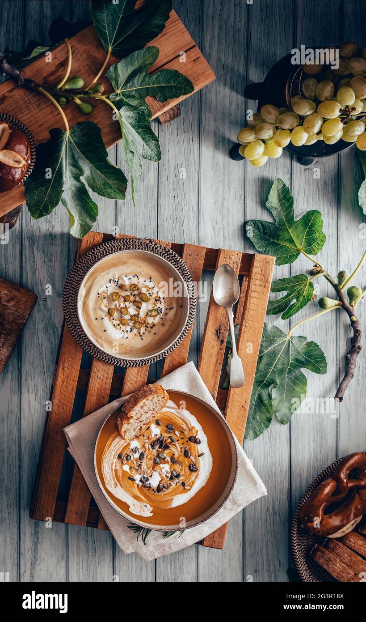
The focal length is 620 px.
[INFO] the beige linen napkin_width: 22 centimetres
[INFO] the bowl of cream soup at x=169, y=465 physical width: 18 centimetres
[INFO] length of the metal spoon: 16 centimetres
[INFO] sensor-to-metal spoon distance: 82 centimetres
